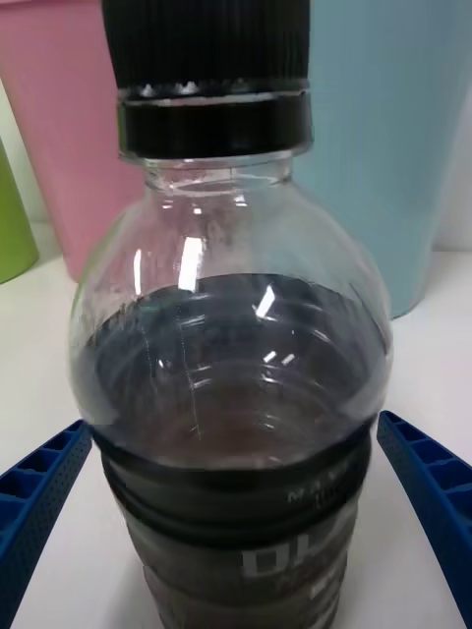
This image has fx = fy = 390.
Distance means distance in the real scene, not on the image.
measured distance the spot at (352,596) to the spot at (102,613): 95 mm
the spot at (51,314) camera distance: 341 mm
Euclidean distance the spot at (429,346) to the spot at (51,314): 308 mm
